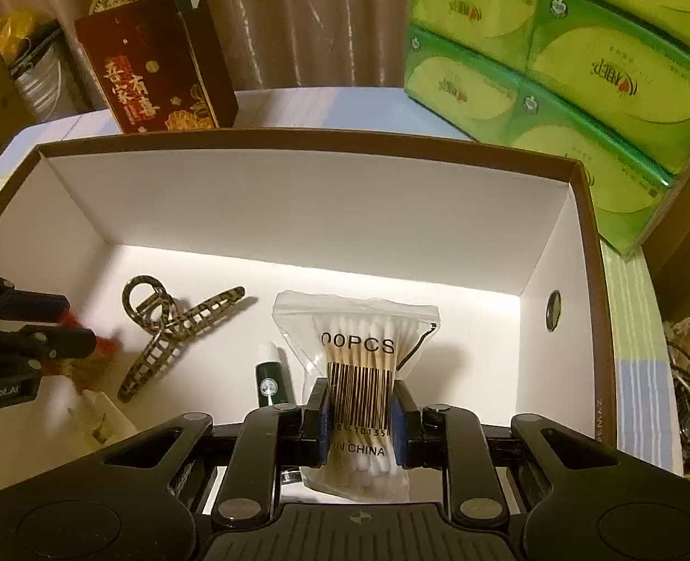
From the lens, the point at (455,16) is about 11 in away.
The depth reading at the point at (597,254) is 5 in.
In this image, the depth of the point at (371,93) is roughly 16 in.
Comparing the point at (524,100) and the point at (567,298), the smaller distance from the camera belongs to the point at (567,298).
